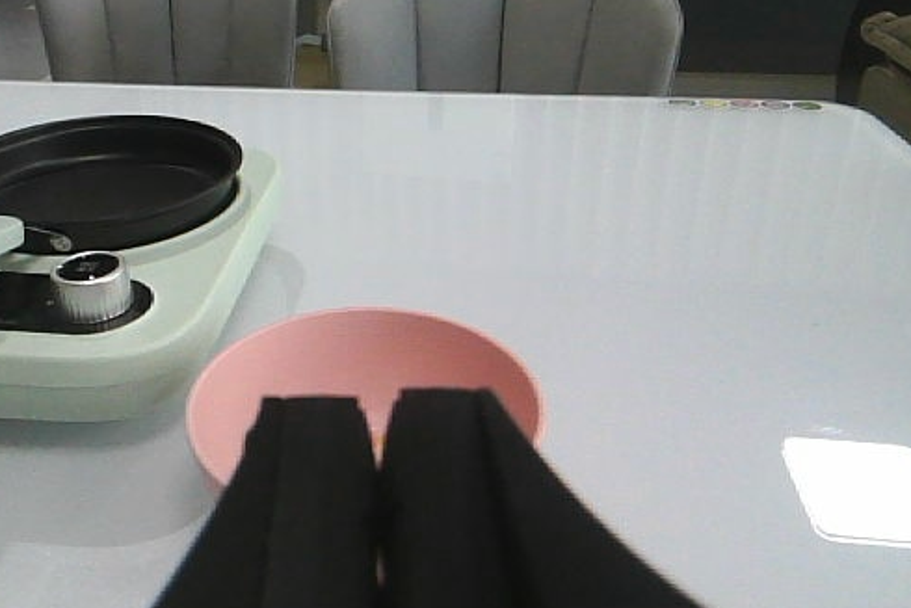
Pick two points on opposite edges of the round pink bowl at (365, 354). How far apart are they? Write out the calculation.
True size ~ 13.0 cm
Edges: (186, 409), (522, 363)
Size in pixels = sqrt((522 - 186)**2 + (409 - 363)**2) = 339 px
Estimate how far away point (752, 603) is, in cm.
32.4
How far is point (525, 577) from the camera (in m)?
0.079
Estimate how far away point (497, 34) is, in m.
1.342
